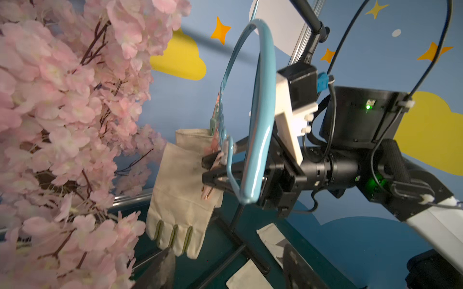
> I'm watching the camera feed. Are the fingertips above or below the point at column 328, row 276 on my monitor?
The fingertips appear above the point at column 328, row 276 in the 2D image.
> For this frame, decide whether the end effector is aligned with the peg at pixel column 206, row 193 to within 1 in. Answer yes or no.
no
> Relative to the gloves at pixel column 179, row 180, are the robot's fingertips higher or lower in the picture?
The robot's fingertips are lower in the picture.
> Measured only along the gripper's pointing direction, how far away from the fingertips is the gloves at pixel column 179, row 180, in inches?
The along-axis distance from the fingertips to the gloves at pixel column 179, row 180 works out to 6 in.
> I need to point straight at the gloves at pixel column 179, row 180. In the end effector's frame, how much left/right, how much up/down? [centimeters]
To center the gloves at pixel column 179, row 180 on the tool axis, the gripper moves 7 cm to the left and 5 cm down.
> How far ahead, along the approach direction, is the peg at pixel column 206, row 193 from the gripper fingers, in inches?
The gripper's remaining advance to be level with the peg at pixel column 206, row 193 is 4 in.
